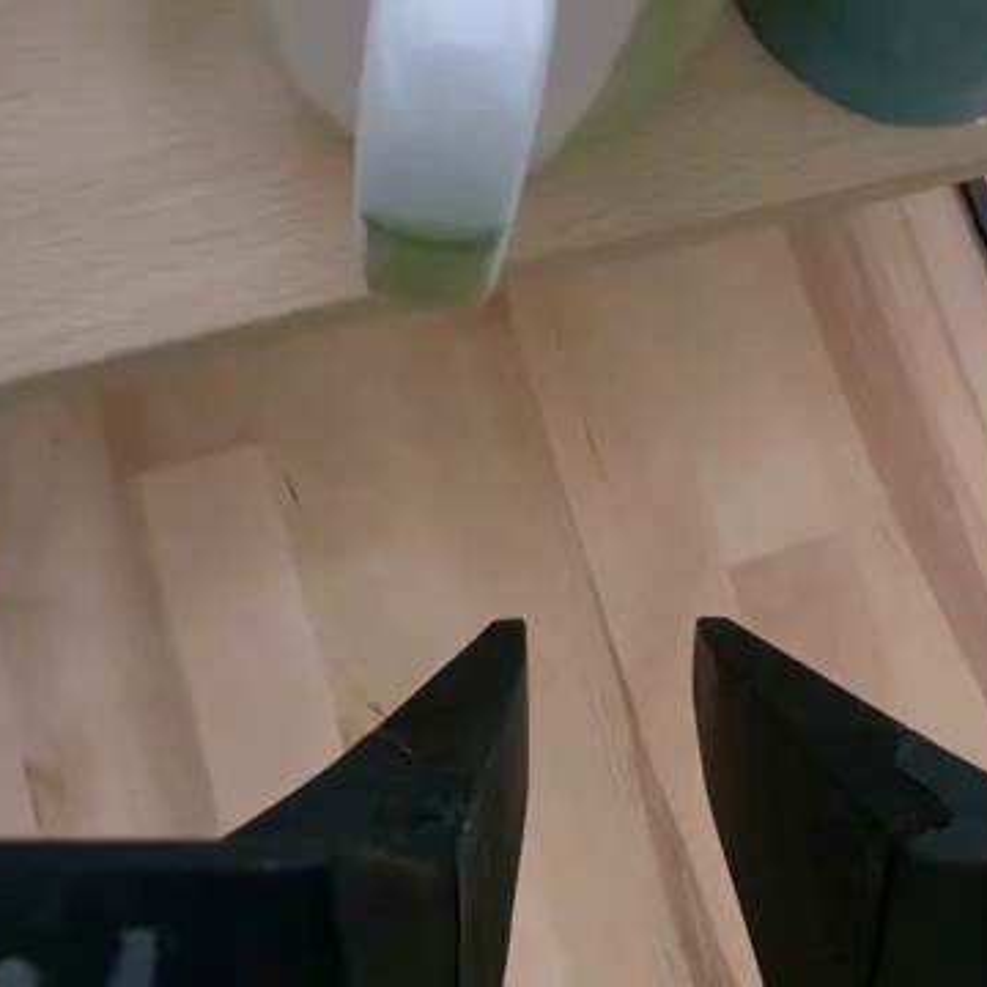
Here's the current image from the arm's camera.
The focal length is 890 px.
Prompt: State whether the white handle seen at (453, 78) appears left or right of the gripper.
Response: Left.

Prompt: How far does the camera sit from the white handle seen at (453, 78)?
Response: 2.9 inches.

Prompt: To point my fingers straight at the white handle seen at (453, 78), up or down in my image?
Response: Up.

